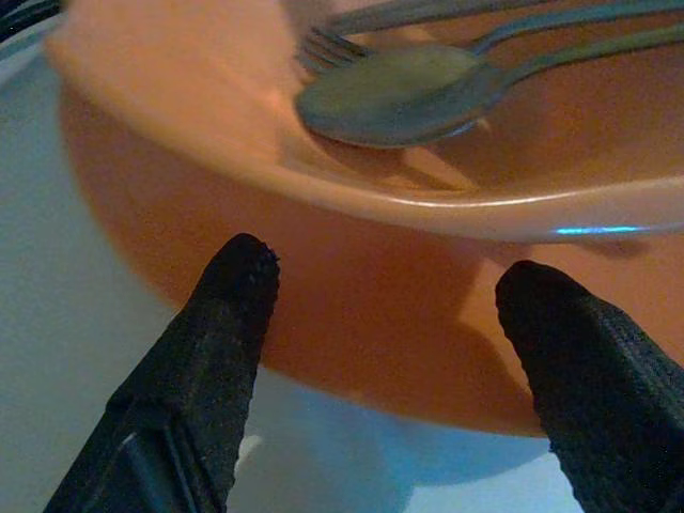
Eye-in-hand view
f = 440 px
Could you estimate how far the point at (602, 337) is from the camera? 2.6 inches
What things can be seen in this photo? Metal cutlery including a spoon and a fork, orange dishware, a pale surface and two black gripper fingers.
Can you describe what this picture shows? Two black gripper fingers reach towards orange dishware holding metal cutlery, all on a pale surface.
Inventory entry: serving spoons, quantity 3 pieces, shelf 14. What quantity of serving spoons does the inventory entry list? The entry lists 3 pieces.
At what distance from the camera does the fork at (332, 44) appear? 5.9 inches
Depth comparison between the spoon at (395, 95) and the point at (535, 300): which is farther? the spoon at (395, 95)
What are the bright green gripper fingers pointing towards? The fingers are black, and they point towards the orange dishware.
